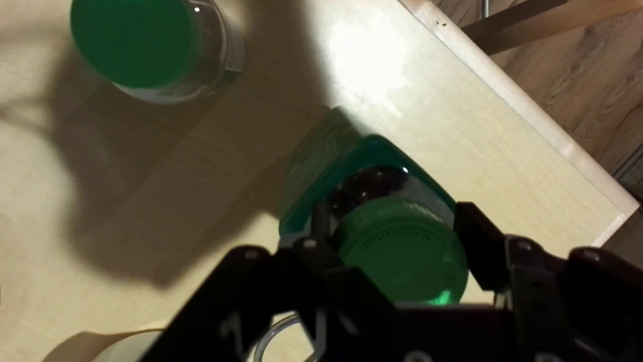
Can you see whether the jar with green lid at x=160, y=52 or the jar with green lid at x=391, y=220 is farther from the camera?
The jar with green lid at x=160, y=52
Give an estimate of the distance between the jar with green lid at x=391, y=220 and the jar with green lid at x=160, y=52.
Roughly 13.7cm
